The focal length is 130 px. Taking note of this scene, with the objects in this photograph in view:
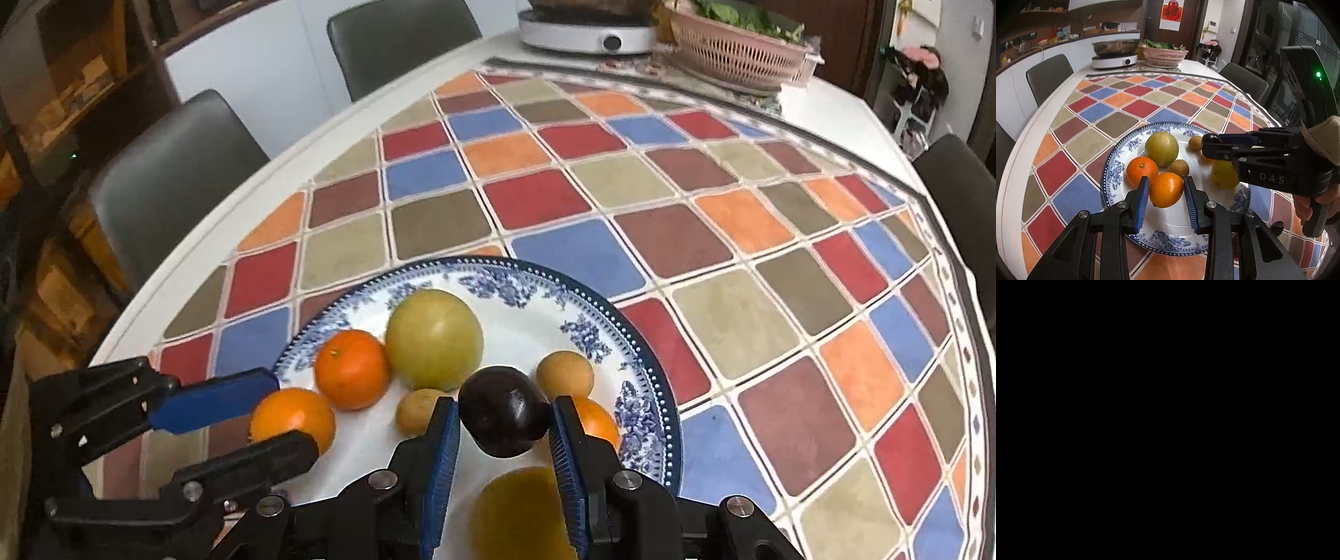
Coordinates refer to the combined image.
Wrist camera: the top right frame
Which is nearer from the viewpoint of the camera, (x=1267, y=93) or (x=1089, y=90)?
(x=1089, y=90)

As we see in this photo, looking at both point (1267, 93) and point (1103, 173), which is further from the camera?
point (1267, 93)

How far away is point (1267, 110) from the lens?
1.118m

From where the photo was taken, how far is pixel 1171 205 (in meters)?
0.116

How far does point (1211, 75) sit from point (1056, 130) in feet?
2.483

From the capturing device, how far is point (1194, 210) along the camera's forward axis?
7.8 centimetres

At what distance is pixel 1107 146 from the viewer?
0.208 metres

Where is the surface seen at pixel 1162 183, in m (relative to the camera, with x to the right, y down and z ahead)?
(-0.004, 0.033, 0.116)

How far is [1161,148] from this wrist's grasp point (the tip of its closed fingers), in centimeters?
5.1

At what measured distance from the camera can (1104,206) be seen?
0.142 metres

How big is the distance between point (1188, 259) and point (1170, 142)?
0.153 m

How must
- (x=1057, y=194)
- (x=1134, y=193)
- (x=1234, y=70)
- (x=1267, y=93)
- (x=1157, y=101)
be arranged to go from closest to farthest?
(x=1134, y=193) < (x=1057, y=194) < (x=1157, y=101) < (x=1234, y=70) < (x=1267, y=93)

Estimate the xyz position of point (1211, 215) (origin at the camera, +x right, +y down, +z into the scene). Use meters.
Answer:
(0.028, 0.043, 0.072)

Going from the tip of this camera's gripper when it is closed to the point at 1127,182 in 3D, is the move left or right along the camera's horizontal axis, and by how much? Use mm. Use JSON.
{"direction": "left", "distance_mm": 50}

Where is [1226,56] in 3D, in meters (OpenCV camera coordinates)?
(0.881, -1.326, 1.474)

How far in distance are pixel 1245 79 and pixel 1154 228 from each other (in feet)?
2.686

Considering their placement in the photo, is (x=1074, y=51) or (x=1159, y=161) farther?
(x=1074, y=51)

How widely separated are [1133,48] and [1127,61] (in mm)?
84

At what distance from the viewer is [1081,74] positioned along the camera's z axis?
18.62 inches

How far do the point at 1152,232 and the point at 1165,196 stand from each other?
0.173 feet

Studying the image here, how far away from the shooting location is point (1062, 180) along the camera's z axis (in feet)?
0.489

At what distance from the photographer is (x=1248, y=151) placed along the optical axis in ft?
0.313

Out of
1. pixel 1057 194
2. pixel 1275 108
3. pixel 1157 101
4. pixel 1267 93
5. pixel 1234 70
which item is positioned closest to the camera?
pixel 1057 194

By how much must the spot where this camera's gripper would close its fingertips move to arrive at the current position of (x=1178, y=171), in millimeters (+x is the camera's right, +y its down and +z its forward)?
(15, -3, 34)

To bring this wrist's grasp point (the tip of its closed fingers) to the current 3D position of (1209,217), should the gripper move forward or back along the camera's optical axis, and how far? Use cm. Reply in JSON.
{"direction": "back", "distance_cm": 5.8}

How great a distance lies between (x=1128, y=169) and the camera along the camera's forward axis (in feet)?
0.503

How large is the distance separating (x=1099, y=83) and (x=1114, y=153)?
35.5 centimetres
